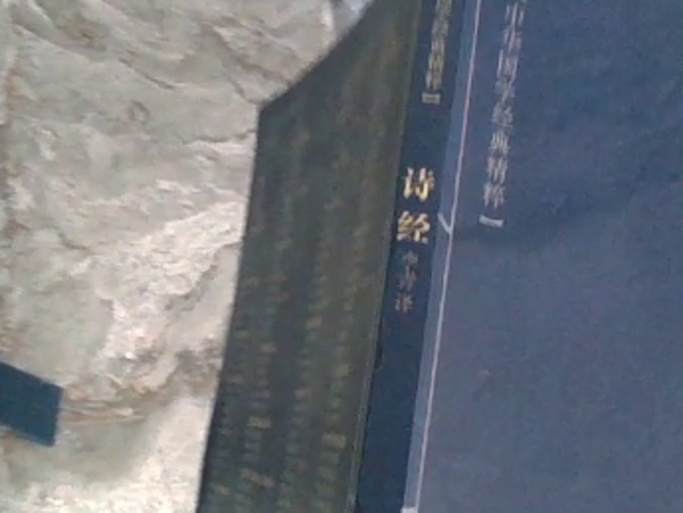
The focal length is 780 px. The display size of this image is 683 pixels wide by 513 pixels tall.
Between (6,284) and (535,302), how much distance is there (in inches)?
8.46

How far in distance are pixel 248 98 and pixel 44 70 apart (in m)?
0.15

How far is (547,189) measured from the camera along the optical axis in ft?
0.48

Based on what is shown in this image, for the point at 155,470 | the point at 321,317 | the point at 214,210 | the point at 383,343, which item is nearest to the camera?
the point at 383,343

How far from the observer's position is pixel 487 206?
0.466 ft

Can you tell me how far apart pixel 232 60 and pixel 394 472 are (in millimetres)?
355

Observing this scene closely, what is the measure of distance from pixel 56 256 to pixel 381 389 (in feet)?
0.71

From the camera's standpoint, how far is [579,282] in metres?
0.15

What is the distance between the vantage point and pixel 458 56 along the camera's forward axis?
0.14 meters

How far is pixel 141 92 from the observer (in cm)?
36.9

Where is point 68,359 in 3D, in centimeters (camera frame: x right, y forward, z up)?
(-11.2, 30.7, -4.2)

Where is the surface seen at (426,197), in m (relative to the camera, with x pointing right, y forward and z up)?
(0.014, 0.137, 0.010)

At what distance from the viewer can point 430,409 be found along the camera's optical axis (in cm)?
13.3

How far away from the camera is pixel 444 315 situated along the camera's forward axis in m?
0.14

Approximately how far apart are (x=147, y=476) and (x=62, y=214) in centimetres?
12.2

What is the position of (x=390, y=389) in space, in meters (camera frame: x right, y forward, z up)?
(0.008, 0.130, -0.022)

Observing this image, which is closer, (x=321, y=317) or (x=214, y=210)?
(x=321, y=317)

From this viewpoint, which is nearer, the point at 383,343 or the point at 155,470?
the point at 383,343

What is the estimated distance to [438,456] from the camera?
0.13 meters

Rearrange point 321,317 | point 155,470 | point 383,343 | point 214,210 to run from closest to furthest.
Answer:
point 383,343 → point 321,317 → point 155,470 → point 214,210

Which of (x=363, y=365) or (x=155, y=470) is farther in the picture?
(x=155, y=470)

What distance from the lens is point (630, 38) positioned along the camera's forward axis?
16.0 cm

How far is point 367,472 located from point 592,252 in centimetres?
6.0
